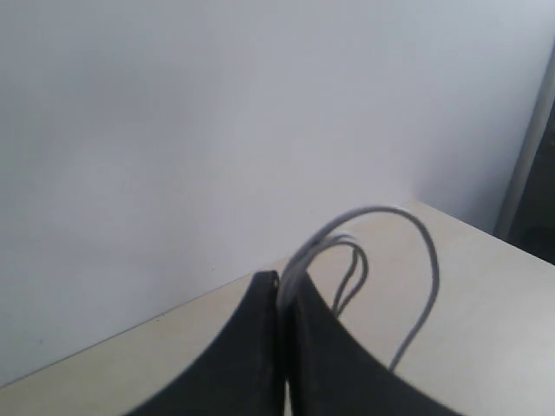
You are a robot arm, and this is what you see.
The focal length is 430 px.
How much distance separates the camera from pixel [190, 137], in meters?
Approximately 0.553 meters
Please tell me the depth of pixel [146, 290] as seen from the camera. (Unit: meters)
Approximately 0.611 meters
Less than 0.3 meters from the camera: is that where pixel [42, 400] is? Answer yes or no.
No
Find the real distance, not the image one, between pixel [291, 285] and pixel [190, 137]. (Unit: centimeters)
Approximately 47.2 centimeters
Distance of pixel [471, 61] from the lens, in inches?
Approximately 34.7 inches
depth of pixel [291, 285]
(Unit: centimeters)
Approximately 10.4 centimeters
